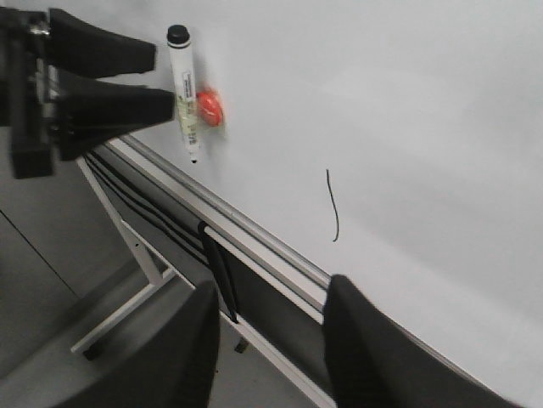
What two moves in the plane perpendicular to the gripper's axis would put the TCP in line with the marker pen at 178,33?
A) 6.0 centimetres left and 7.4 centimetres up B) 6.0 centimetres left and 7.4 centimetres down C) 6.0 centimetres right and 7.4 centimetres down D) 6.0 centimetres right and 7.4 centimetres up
A
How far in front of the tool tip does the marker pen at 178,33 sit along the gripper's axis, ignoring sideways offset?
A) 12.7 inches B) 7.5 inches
B
